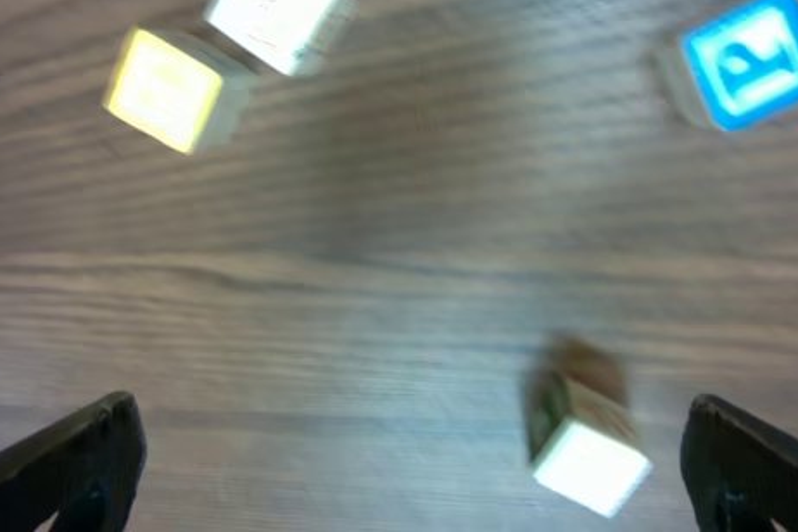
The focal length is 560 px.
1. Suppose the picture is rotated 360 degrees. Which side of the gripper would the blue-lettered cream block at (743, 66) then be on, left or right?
right
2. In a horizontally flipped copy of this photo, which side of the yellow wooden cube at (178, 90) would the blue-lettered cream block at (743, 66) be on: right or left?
left
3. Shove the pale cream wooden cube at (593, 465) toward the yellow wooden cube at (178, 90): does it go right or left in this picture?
left
